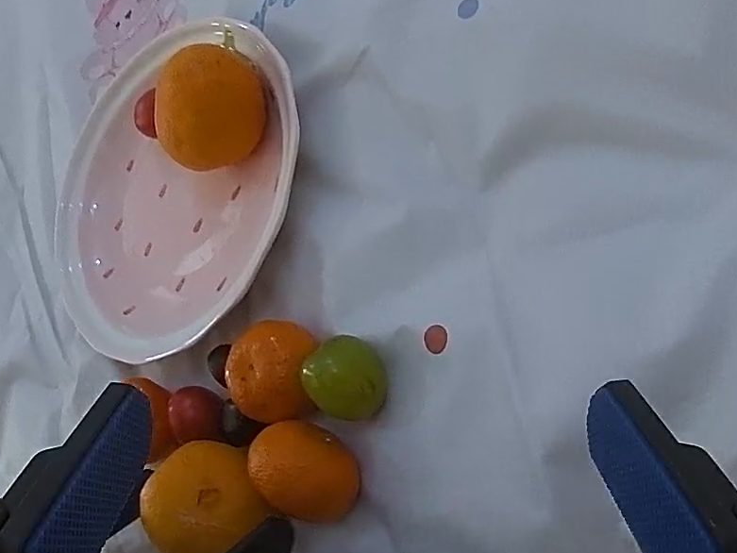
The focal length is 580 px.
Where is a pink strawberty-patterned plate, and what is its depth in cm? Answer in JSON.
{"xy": [164, 245], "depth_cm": 32.3}
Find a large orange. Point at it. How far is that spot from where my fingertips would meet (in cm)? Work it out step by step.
Where the fingertips would meet: at (374, 389), depth ≈ 12.9 cm
Large orange: at (211, 101), depth ≈ 26.2 cm
Forward = object depth − fingertip depth = 26.2 − 12.9 = 13.3 cm
Right of the fingertips ≈ -7.5 cm
Down from the fingertips ≈ -9.6 cm
Total distance = √(forward² + right² + down²) = √(13.3² + (-7.5)² + (-9.6)²) = 18.0 cm
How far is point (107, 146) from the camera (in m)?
0.355
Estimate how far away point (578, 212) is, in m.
0.190
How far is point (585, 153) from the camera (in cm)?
19.3
